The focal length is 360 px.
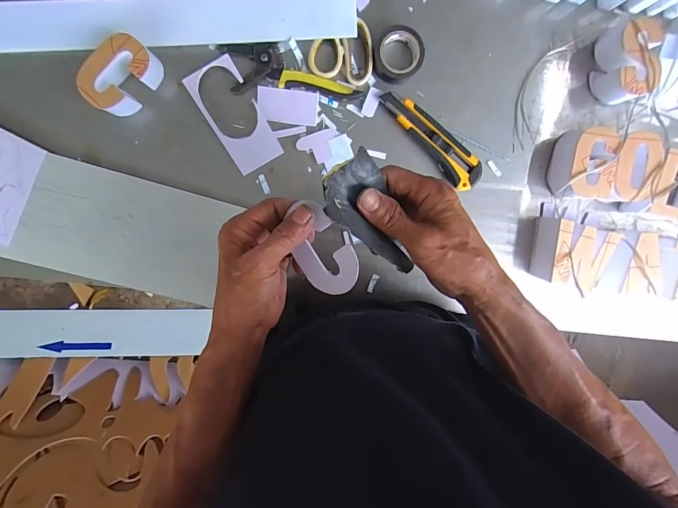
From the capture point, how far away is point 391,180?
285mm

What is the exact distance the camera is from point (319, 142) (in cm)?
45.0

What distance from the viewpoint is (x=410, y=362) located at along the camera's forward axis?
289 mm

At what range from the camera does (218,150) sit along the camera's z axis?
440 millimetres

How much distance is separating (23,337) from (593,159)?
1557 mm

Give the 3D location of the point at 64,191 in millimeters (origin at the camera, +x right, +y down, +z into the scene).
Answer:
(-329, -75, 428)

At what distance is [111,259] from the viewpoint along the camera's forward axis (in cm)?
45.1

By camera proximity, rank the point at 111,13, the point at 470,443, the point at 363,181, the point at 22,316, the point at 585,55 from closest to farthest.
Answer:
the point at 470,443 < the point at 363,181 < the point at 111,13 < the point at 585,55 < the point at 22,316

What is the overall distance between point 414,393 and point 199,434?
7.03 inches

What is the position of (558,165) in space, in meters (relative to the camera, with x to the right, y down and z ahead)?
(0.289, -0.117, 0.471)

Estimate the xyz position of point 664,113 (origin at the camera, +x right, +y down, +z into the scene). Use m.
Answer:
(0.430, -0.185, 0.472)

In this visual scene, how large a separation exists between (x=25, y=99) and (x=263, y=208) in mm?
354

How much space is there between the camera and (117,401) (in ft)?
3.583

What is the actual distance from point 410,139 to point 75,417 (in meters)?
1.210

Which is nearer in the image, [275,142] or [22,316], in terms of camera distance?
[275,142]

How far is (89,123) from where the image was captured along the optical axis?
1.400ft

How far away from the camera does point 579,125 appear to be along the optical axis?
47.4 cm

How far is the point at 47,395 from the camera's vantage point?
108.2 cm

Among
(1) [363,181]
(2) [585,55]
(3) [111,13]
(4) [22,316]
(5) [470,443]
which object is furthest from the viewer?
(4) [22,316]

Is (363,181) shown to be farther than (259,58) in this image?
No

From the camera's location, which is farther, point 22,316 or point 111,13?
point 22,316

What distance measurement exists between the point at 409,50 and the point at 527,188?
235 mm

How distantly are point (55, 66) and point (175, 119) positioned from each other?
0.446 ft
